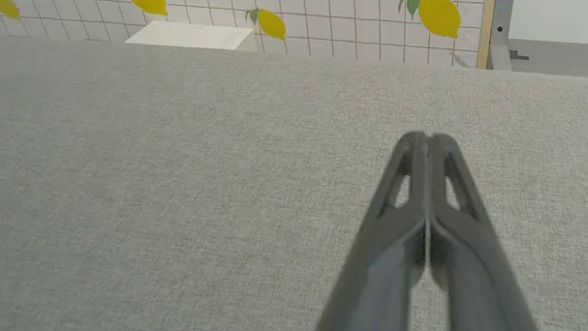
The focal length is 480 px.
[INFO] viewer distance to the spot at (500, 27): 964 millimeters
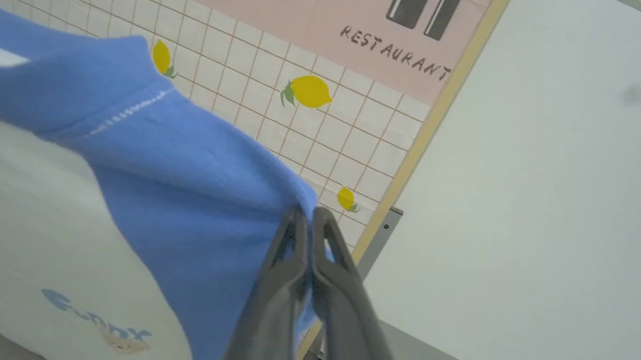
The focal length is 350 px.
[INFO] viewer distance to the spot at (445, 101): 532 millimeters
